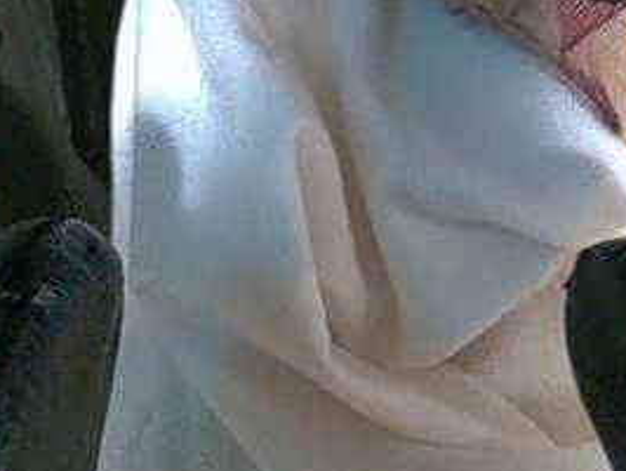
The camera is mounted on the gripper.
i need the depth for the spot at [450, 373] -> 14.9 centimeters.
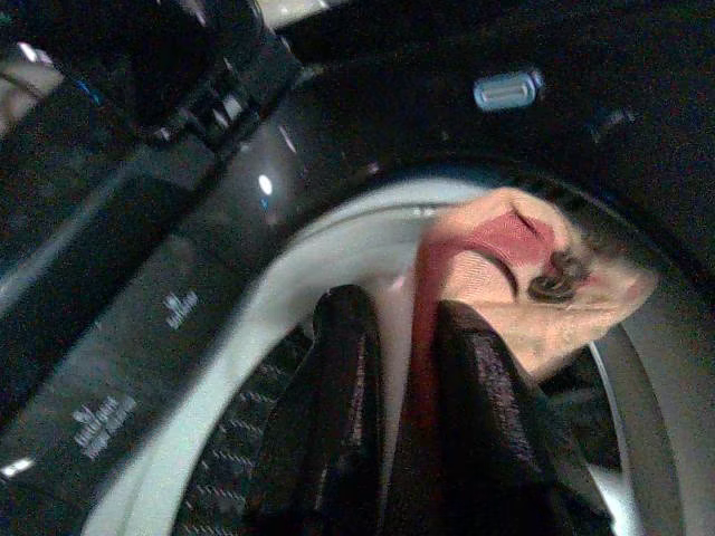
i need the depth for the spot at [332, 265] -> 36.1 centimeters.
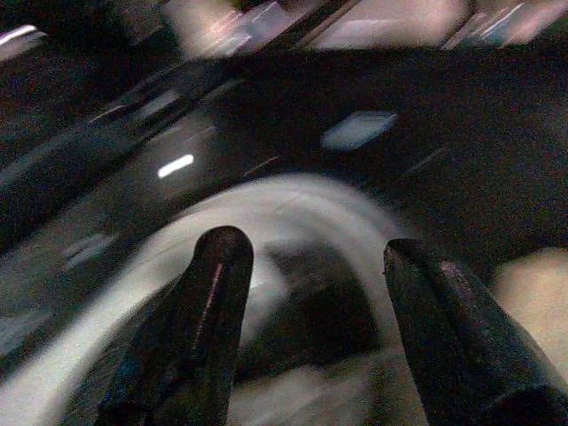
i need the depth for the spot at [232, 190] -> 40.8 centimeters.
